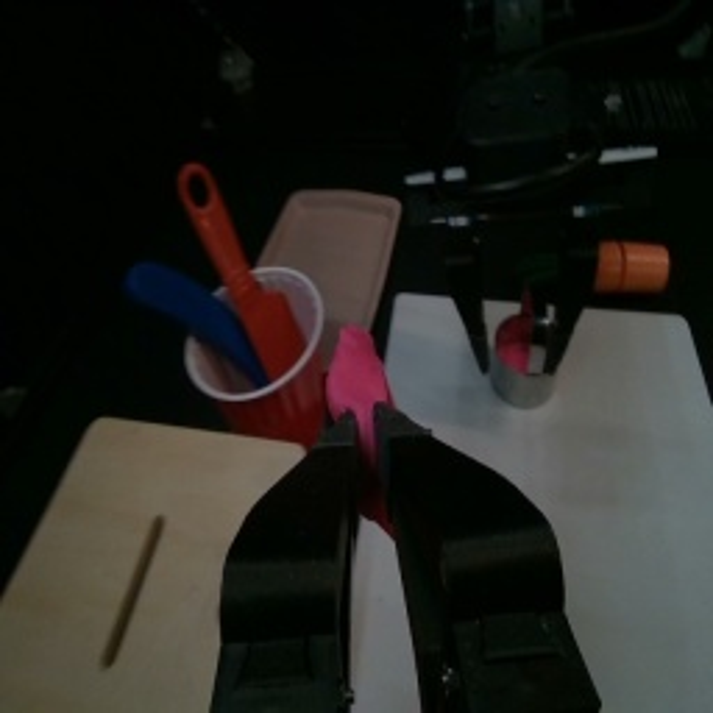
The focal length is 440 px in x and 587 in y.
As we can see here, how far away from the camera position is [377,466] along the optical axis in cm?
13.5

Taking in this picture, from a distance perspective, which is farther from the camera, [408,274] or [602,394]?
[408,274]

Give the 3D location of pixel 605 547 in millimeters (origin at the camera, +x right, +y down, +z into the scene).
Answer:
(174, 99, 302)

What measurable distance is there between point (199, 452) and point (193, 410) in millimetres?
175

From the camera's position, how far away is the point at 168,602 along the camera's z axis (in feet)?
0.721

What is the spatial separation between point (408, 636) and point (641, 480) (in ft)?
0.637

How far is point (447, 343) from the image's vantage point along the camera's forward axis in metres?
0.417

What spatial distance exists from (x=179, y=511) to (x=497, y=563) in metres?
0.217

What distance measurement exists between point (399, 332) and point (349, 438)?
31.5 cm

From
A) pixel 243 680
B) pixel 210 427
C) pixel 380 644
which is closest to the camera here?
pixel 243 680

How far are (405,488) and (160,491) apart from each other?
20.4 cm

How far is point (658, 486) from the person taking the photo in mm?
318

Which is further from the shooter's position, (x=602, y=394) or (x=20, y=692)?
(x=602, y=394)

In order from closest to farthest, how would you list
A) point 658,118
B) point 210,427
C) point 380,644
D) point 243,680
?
1. point 243,680
2. point 380,644
3. point 210,427
4. point 658,118

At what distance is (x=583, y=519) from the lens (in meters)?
0.314

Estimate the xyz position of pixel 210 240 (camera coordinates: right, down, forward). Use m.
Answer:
(-0.106, -0.064, 0.315)

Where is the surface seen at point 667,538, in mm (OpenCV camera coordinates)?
(216, 94, 299)

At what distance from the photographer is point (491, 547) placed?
0.238ft

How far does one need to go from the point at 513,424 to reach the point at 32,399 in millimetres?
478

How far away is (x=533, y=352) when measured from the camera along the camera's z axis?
0.356 meters

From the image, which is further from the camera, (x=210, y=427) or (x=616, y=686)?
(x=210, y=427)

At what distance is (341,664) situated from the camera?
69mm

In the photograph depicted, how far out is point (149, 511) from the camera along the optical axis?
9.76 inches
